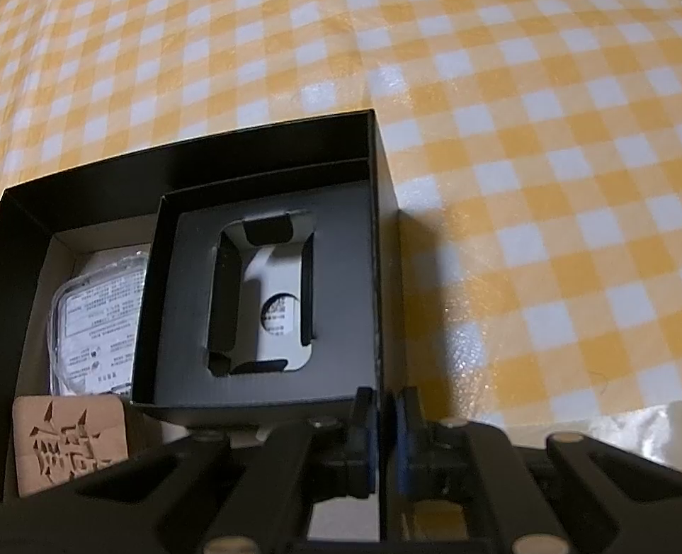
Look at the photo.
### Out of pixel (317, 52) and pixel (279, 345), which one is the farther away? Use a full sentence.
Comparing pixel (279, 345) and pixel (317, 52), the more distant object is pixel (317, 52).

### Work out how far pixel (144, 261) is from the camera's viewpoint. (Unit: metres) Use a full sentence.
Relative to the camera, pixel (144, 261) sits at a depth of 0.260m.

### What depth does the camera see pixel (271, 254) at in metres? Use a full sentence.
The camera sees pixel (271, 254) at a depth of 0.231m.

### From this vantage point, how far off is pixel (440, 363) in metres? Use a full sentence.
The camera sees pixel (440, 363) at a depth of 0.210m.

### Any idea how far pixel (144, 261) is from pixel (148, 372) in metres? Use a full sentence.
As the crow flies, pixel (144, 261) to pixel (148, 372) is 0.076m.

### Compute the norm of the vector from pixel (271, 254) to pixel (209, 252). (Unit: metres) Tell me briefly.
Straight-line distance, pixel (271, 254) to pixel (209, 252): 0.027m.

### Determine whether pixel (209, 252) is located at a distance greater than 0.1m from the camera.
yes

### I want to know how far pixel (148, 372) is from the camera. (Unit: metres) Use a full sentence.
The camera sees pixel (148, 372) at a depth of 0.204m.

